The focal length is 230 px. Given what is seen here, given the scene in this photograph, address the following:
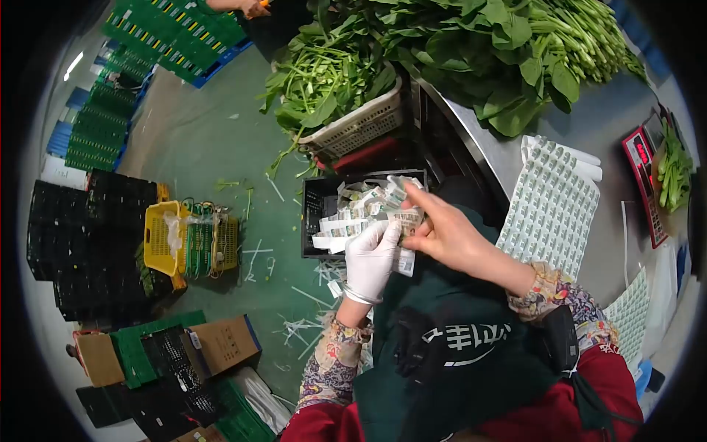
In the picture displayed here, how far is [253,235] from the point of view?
4.572ft

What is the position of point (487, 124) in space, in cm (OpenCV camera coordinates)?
(23.2, -18.4, 33.8)

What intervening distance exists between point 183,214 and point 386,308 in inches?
47.27

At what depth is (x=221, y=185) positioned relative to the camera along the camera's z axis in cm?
152.4

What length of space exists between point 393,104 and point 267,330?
153.2cm

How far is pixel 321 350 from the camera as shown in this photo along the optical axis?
29.0cm

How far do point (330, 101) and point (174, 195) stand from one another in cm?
220.8

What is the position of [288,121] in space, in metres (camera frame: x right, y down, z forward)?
(-0.240, -0.342, 0.672)

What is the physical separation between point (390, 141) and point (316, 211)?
0.543 metres

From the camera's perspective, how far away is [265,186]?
4.591ft

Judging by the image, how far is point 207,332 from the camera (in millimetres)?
1014

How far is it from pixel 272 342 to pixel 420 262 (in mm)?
1369

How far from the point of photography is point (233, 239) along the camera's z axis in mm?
1394

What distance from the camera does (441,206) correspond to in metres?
0.258

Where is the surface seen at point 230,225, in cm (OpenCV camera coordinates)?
(-88.9, 1.1, 137.0)

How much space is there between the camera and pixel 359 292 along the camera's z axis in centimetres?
27.2

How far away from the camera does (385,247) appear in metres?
0.275

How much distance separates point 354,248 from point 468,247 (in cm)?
13.4
